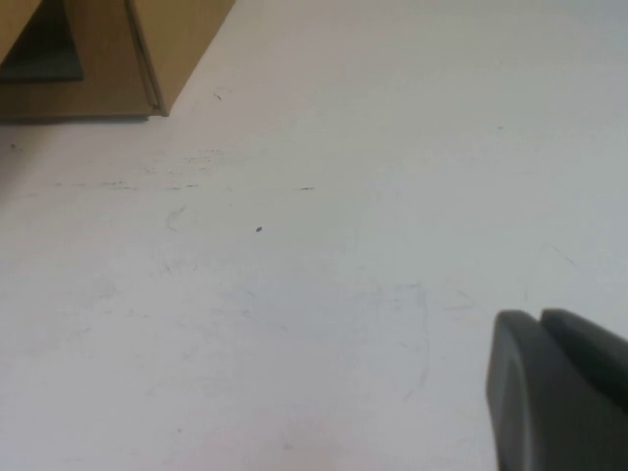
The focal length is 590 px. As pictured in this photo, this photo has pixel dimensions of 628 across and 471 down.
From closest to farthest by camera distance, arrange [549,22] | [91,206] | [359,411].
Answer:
[359,411], [91,206], [549,22]

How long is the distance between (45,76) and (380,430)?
8.73 inches

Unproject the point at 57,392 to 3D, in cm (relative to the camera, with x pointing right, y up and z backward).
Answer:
(-7.6, -4.6, -18.2)

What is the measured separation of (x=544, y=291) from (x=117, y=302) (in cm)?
14.4

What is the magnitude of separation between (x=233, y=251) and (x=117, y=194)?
6.2 centimetres

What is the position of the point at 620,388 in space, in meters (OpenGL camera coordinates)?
(0.038, -0.018, -0.072)

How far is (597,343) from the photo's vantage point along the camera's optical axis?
0.092 metres

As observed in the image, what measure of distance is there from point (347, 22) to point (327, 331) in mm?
240

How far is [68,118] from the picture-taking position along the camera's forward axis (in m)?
0.297

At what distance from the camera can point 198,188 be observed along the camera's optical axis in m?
0.245

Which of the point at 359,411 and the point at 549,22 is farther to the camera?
the point at 549,22

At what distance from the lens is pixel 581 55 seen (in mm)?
313

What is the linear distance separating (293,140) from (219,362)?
0.119 meters

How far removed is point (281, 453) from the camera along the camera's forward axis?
16.3cm

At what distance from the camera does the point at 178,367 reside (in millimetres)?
185

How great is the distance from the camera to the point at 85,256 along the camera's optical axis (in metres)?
0.223

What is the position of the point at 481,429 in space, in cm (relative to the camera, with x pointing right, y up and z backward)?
(4.8, -5.1, -16.4)

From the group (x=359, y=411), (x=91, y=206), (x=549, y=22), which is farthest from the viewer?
(x=549, y=22)

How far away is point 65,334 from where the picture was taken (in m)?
0.199

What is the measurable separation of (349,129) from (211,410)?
0.149 meters

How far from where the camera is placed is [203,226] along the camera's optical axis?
22.7cm

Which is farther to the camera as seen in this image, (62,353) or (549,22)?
(549,22)

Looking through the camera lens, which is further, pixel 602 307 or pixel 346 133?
pixel 346 133
